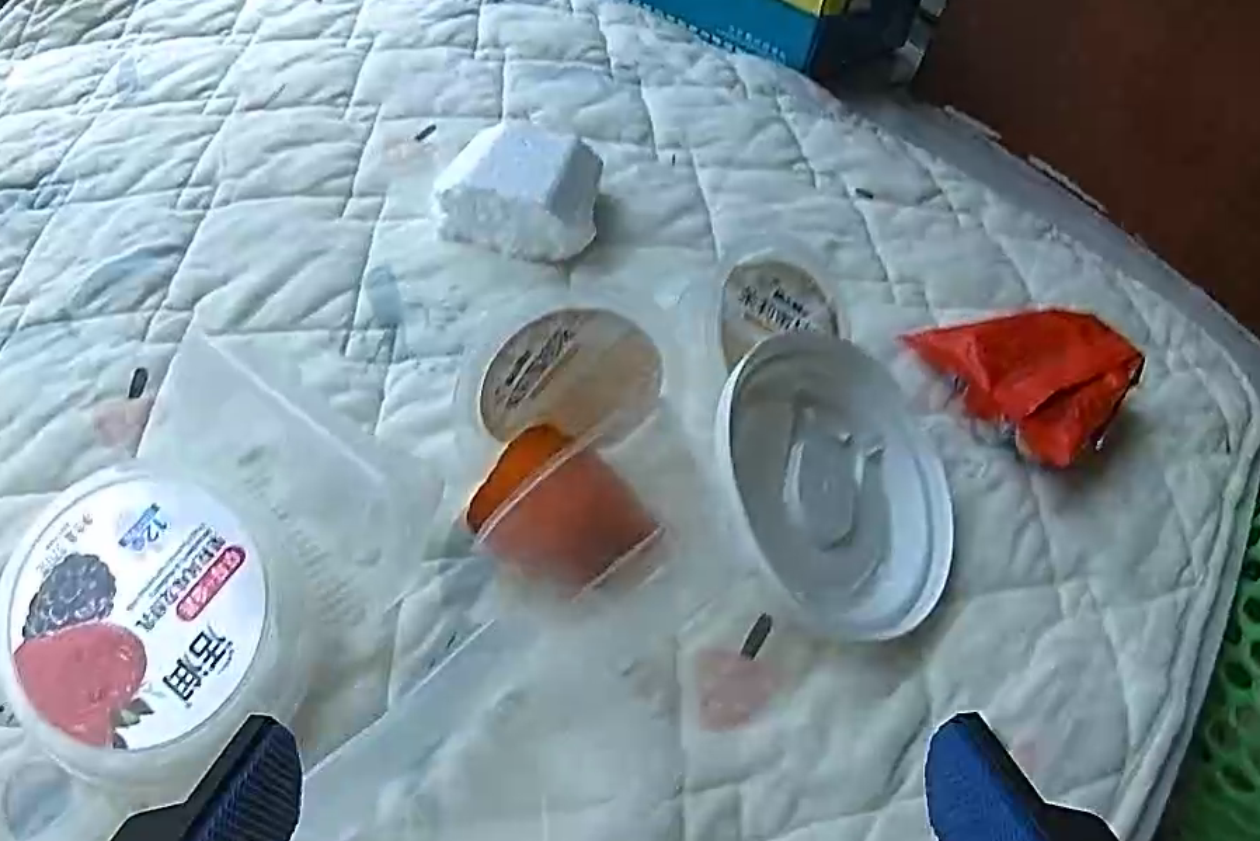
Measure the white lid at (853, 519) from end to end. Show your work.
True size ≈ 9.9 cm
Endpoints: (764, 340), (908, 629)
Apparent size = √((908 − 764)² + (629 − 340)²) = 323 px
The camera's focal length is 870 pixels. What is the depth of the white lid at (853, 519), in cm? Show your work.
Distance = focal length × true size / apparent size = 870 × 9.9 / 323 = 26.7 cm
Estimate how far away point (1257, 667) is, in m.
0.285
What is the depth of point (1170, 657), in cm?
26.0
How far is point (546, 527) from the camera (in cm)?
23.5
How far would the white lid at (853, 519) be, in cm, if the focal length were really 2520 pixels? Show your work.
Distance = focal length × true size / apparent size = 2520 × 9.9 / 323 = 77.2 cm
